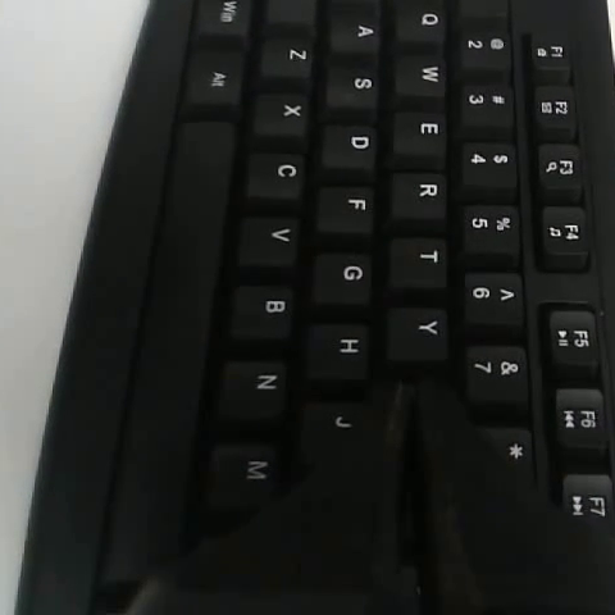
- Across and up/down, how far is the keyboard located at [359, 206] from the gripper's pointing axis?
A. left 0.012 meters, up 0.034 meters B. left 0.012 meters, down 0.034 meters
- A.
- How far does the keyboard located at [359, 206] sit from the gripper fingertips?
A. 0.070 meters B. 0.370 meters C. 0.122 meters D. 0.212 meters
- A.
